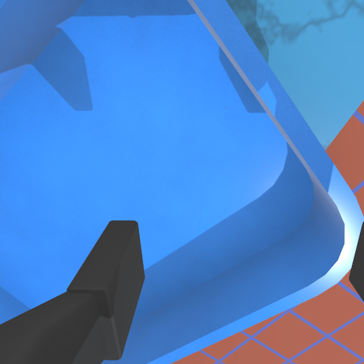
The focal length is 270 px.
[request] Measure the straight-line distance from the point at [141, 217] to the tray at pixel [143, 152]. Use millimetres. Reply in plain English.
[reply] The real-world distance between the point at [141, 217] and the tray at pixel [143, 152] is approximately 40 mm.
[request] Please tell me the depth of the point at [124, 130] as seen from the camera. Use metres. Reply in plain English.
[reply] The point at [124, 130] is at a depth of 0.138 m.
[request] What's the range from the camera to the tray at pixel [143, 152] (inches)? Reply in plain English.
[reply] The tray at pixel [143, 152] is at a depth of 5.6 in.
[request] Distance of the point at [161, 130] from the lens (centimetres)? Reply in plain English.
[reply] The camera sees the point at [161, 130] at a depth of 13.6 cm.
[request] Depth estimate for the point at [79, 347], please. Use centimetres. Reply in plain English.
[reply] The camera sees the point at [79, 347] at a depth of 5.8 cm.
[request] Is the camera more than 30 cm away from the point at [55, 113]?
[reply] no
